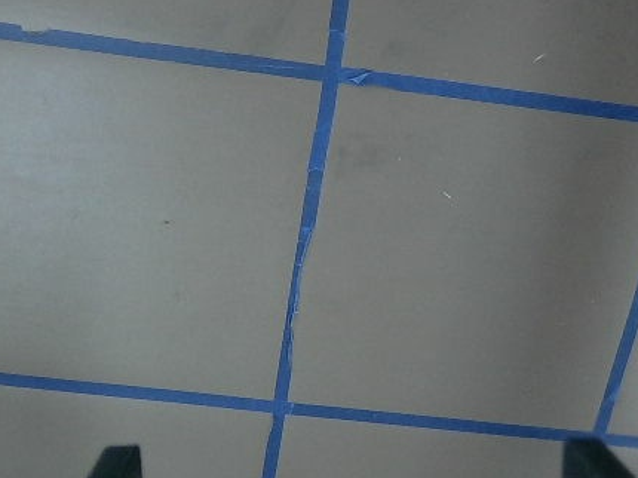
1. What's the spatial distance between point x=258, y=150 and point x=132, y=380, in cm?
approximately 18.7 centimeters
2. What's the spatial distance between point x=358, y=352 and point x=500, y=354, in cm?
approximately 10.1 centimeters
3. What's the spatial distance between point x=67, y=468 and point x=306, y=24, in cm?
approximately 35.7 centimeters
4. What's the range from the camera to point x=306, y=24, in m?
approximately 0.413 meters
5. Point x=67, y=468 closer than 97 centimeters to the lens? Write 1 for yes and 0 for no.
1
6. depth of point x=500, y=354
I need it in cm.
approximately 49.4 centimeters
